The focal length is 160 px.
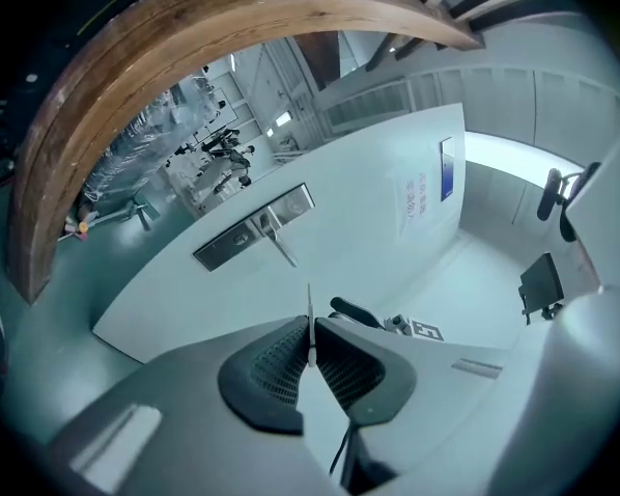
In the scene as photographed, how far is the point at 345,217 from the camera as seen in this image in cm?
44.9

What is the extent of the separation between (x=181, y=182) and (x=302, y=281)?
3177 mm

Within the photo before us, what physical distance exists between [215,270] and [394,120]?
0.662m

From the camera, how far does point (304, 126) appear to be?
8.796 feet

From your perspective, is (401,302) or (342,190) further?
(401,302)

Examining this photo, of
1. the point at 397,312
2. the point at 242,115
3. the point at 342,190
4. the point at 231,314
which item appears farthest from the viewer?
the point at 242,115

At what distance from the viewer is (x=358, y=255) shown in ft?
1.799

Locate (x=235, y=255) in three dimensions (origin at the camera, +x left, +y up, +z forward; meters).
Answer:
(0.191, -0.021, 0.381)

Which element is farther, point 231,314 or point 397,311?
point 397,311

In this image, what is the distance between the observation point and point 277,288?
491mm

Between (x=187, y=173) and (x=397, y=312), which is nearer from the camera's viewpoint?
(x=397, y=312)

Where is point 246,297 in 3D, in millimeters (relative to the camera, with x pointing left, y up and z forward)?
(201, -157, 465)

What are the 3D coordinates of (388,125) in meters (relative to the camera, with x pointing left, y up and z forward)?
(-0.222, 0.347, 0.343)

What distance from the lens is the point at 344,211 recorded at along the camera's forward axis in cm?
43.7

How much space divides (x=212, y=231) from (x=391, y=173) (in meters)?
0.533

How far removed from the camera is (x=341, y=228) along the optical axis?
1.519ft

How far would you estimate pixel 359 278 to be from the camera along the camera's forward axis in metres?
0.619

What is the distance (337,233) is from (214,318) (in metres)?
0.498

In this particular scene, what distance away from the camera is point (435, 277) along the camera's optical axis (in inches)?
30.95

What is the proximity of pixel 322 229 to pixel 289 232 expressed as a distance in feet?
0.316

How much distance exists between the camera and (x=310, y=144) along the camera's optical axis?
3071mm

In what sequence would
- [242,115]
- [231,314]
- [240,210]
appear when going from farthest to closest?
[242,115], [231,314], [240,210]

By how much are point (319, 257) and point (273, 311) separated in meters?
0.263
